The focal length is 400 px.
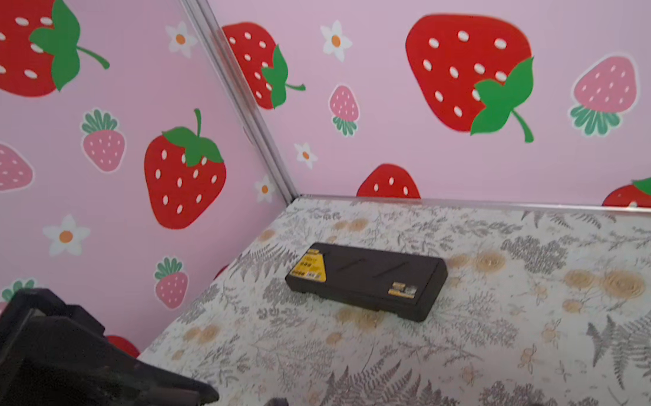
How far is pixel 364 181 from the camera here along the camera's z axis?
2.646 ft

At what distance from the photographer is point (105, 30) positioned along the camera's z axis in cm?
69.2

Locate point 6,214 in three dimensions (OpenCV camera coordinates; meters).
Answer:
(-0.469, 0.016, 0.607)

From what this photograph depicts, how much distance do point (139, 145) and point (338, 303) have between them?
455 mm

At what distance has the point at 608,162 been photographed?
50.1cm

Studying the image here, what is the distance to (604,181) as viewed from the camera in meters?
0.52

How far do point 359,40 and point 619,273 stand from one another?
1.540ft

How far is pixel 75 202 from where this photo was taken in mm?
669

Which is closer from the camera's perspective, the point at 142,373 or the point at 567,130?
the point at 142,373

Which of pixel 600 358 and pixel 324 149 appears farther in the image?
pixel 324 149

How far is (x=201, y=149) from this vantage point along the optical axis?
0.82 meters

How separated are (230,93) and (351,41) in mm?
326

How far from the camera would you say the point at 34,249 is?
0.63 metres

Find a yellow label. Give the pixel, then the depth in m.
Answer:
[310,267], 0.634 m

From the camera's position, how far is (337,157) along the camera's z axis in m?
0.82

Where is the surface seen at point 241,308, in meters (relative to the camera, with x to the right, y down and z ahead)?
(-0.139, 0.165, 0.672)

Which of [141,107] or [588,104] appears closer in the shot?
[588,104]

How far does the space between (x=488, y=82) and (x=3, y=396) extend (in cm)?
57.1
